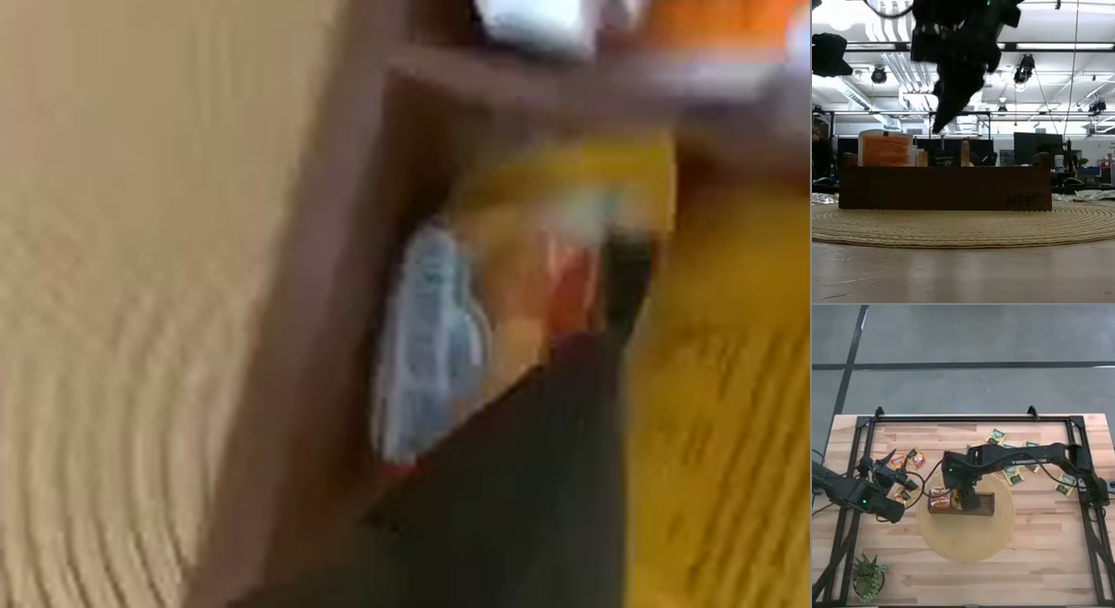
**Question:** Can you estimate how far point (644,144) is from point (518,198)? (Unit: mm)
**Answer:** 17 millimetres

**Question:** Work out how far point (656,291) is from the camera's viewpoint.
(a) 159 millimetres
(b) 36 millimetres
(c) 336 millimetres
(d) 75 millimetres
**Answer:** a

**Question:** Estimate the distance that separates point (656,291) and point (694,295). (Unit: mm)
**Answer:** 5 millimetres

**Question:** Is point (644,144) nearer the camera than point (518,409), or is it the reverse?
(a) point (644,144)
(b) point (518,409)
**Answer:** b

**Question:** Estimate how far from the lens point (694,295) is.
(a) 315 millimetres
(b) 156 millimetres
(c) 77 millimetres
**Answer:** b

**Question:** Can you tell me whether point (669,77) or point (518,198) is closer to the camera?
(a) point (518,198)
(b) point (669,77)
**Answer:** b

